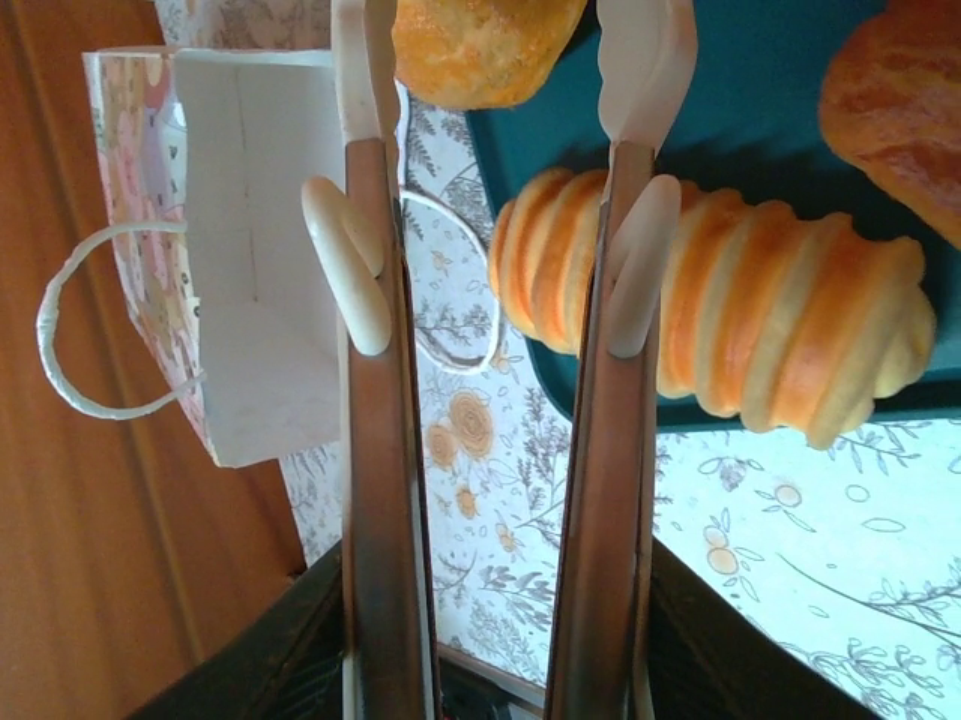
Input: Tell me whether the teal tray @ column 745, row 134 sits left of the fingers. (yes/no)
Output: no
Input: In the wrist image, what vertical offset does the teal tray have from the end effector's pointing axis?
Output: 5.5 cm up
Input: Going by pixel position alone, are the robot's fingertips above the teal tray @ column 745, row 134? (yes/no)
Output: no
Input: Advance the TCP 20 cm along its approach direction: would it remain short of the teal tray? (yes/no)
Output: no
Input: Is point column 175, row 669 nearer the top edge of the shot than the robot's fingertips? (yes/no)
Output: no
